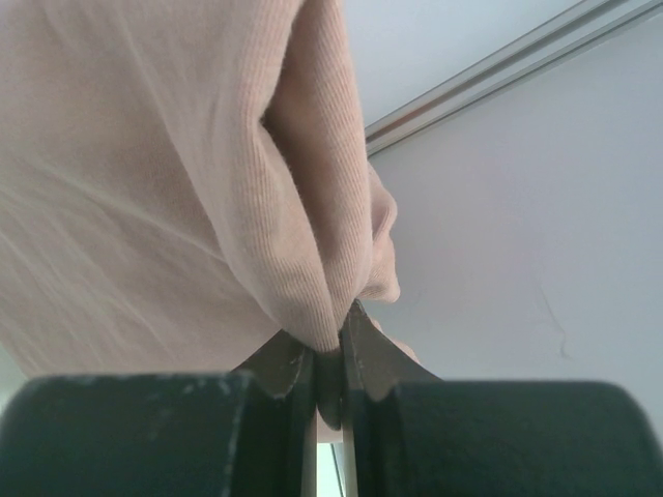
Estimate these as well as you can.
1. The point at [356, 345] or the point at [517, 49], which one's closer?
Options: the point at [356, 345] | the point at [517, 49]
the point at [356, 345]
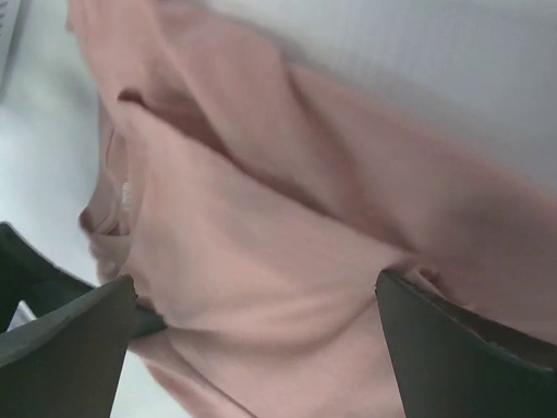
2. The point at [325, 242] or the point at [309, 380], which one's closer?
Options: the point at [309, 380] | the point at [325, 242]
the point at [325, 242]
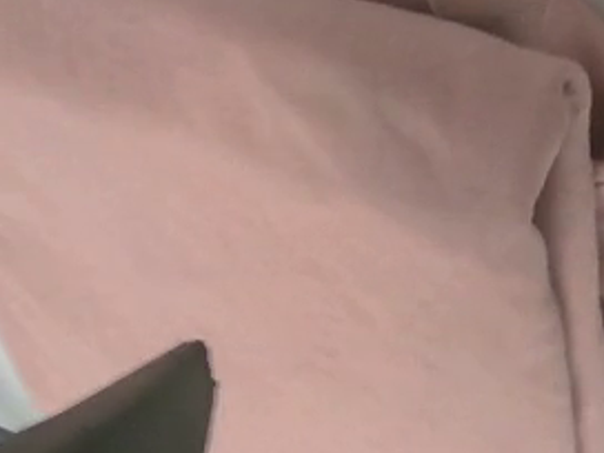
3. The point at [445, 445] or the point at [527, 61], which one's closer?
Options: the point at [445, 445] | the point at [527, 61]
the point at [527, 61]
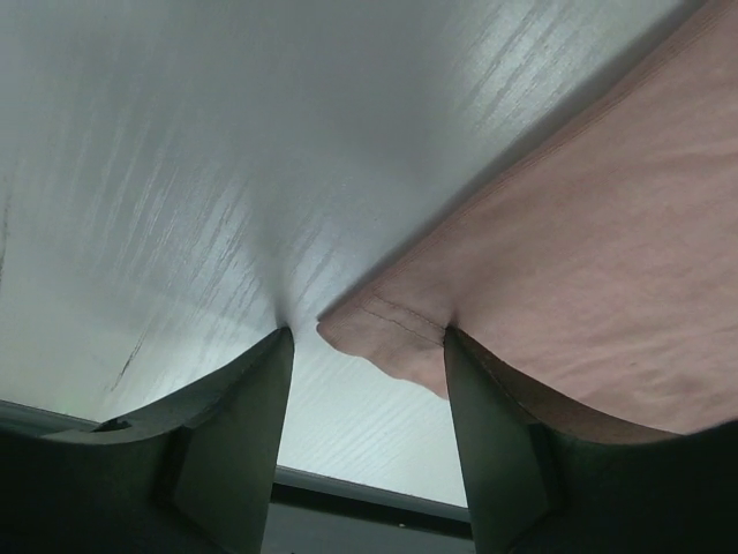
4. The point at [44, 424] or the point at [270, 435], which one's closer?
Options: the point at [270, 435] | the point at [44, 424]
the point at [270, 435]
